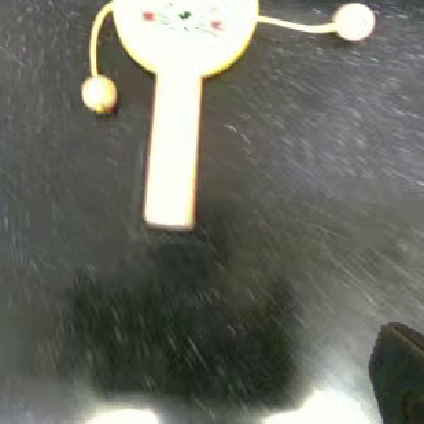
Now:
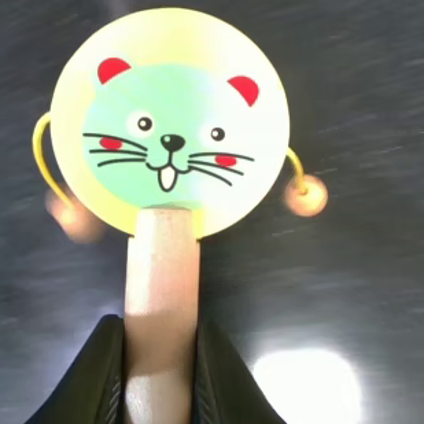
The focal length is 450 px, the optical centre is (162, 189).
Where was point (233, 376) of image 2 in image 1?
on the gripper
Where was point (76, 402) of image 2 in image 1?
on the gripper
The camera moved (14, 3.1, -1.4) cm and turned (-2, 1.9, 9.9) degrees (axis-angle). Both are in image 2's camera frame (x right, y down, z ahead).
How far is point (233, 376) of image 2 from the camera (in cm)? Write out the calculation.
Match in image 1: it moves with the camera, so can't triangulate
Depth by eye ~ 7.2 cm
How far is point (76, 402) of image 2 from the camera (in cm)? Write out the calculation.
Match in image 1: it moves with the camera, so can't triangulate
Depth by eye ~ 6.3 cm
